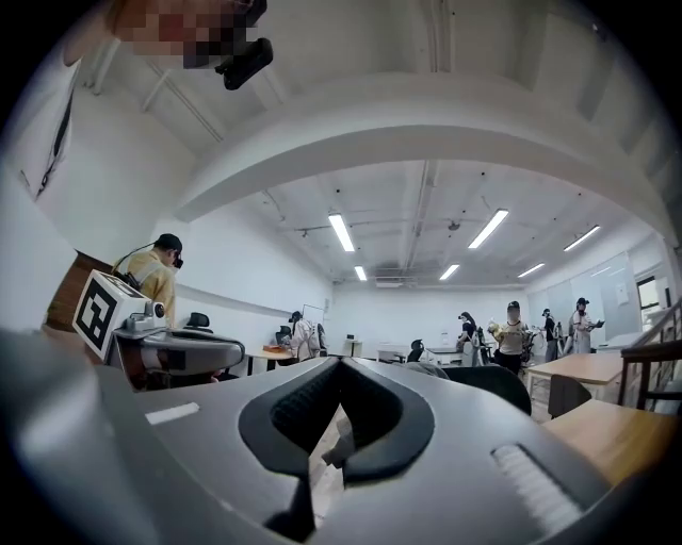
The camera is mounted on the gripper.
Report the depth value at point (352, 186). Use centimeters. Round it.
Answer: 253
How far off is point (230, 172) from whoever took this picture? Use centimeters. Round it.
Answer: 93
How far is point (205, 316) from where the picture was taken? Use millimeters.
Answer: 1814
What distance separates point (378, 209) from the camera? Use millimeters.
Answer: 3019
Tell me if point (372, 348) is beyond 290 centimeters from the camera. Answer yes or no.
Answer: Yes.
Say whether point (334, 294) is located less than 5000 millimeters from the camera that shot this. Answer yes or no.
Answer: No.
